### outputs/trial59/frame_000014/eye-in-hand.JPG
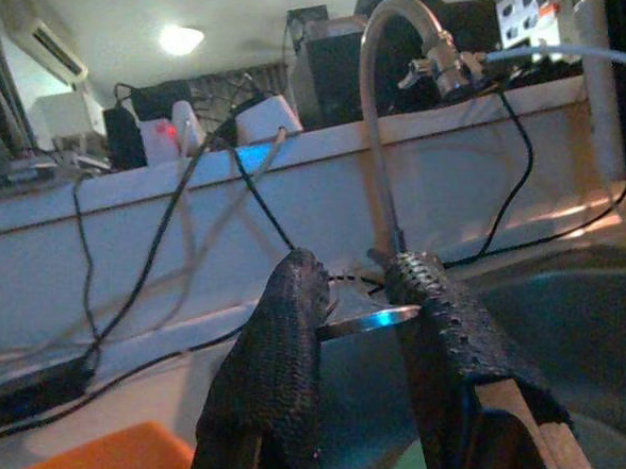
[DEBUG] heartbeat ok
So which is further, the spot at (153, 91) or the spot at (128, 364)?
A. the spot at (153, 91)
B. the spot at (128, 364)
A
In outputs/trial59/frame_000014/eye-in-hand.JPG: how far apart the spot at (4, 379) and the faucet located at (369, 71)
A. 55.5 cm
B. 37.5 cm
A
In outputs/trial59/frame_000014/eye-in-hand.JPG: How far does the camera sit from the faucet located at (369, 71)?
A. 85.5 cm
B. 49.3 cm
B
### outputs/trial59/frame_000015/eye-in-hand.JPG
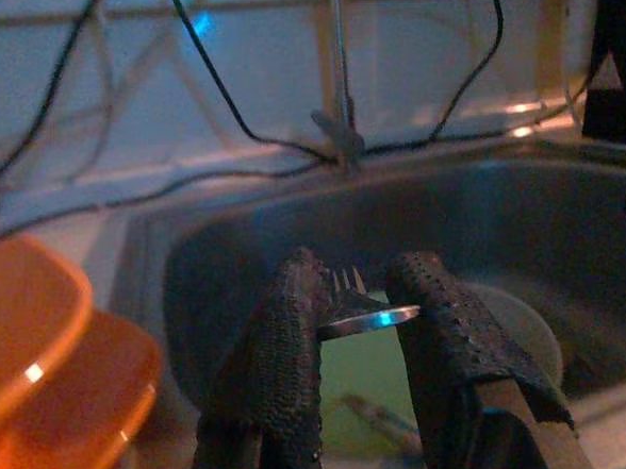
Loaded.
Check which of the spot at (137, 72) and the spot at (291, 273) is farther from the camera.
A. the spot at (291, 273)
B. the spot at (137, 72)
B
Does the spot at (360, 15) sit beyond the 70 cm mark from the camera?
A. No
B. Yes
A
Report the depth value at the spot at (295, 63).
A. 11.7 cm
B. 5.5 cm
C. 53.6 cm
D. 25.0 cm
C
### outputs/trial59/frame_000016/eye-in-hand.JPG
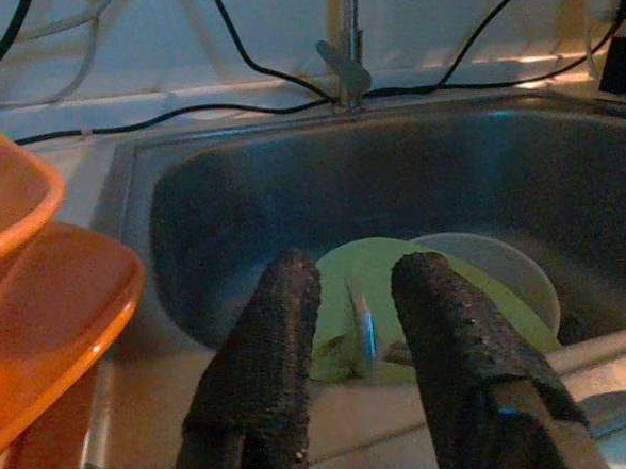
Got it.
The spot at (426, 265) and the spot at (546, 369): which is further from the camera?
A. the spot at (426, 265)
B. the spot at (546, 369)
A
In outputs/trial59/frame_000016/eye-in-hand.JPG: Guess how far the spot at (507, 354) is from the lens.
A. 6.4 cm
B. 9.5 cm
A
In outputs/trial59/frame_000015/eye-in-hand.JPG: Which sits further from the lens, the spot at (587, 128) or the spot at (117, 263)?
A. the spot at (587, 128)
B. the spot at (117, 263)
A
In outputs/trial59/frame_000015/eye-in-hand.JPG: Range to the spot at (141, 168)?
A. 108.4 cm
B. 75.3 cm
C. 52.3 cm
C
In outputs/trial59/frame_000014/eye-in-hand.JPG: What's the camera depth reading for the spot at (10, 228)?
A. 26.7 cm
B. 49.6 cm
B
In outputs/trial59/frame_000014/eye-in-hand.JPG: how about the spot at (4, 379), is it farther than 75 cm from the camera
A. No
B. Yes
A
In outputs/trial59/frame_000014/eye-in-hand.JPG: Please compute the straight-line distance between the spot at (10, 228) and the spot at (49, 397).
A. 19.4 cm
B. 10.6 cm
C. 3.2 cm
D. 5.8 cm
A
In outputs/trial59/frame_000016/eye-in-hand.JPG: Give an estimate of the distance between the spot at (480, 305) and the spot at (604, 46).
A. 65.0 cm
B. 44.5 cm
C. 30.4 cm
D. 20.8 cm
A
